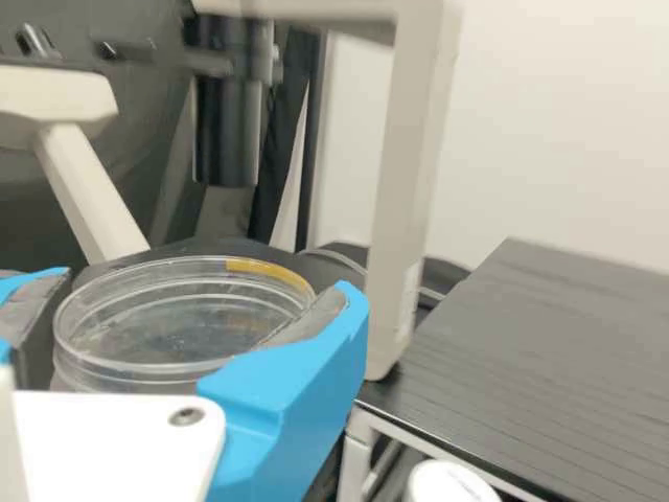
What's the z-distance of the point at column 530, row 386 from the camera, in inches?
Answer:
Its depth is about 14 inches.
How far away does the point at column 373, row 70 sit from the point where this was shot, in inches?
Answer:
Depth: 44 inches.
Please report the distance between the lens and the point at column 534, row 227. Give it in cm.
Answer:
It's about 99 centimeters away.
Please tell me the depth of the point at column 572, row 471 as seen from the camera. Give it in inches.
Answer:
About 10 inches from the camera.
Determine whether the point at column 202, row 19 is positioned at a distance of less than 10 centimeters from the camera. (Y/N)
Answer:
N.
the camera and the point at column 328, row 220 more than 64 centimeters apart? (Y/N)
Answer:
Y.
